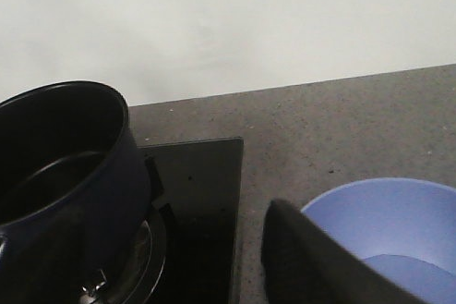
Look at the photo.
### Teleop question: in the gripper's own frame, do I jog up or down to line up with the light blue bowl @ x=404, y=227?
Down.

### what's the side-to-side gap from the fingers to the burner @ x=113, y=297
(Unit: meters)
Left 0.050 meters.

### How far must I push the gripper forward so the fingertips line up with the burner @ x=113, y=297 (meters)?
0.194 meters.

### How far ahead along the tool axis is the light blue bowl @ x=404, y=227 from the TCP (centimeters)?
18.0 centimeters.

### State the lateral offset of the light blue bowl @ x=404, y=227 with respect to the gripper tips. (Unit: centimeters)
Right 16.7 centimeters.

